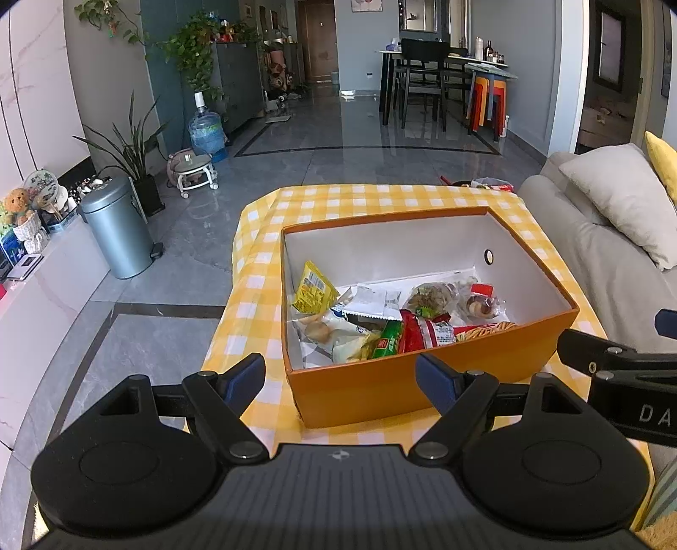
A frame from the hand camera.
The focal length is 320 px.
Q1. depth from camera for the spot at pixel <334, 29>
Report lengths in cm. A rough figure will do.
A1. About 409 cm

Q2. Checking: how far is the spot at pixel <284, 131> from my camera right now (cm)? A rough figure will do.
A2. About 271 cm

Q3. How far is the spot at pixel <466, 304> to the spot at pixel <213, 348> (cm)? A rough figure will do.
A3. About 34 cm

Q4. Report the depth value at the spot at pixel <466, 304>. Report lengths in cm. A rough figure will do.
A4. About 39 cm

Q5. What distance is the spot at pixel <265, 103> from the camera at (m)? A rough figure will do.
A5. About 3.33 m

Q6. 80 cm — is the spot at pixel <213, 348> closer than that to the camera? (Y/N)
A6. Y

